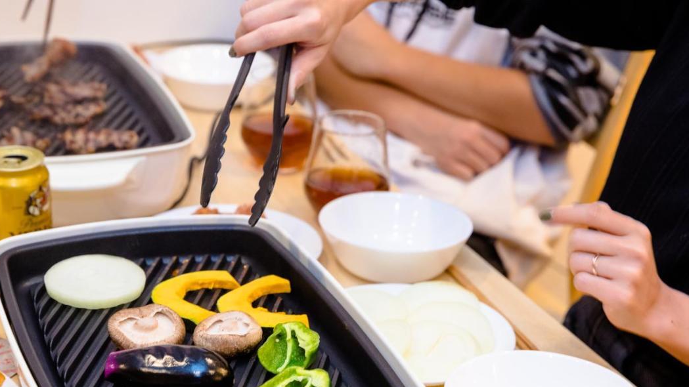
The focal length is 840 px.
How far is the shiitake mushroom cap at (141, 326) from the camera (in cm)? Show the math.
Endpoints: (107, 330), (184, 322)
True span ≈ 9.9 cm
Span in the image = sqrt((184 - 107)^2 + (330 - 322)^2) = 77 px
Depth = focal length * true span / span in the image = 840 * 9.9 / 77 = 108.0 cm
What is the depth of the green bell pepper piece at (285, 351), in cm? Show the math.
Endpoints: (258, 348), (318, 348)
True span ≈ 7.6 cm
Span in the image = 318 - 258 = 60 px
Depth = focal length * true span / span in the image = 840 * 7.6 / 60 = 106.4 cm
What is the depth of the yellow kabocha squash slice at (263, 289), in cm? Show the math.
Endpoints: (217, 301), (308, 326)
True span ≈ 13.2 cm
Span in the image = sqrt((308 - 217)^2 + (326 - 301)^2) = 94 px
Depth = focal length * true span / span in the image = 840 * 13.2 / 94 = 118.0 cm
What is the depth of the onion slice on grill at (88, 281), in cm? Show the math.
Endpoints: (43, 281), (145, 281)
True span ≈ 14.2 cm
Span in the image = 145 - 43 = 102 px
Depth = focal length * true span / span in the image = 840 * 14.2 / 102 = 116.9 cm
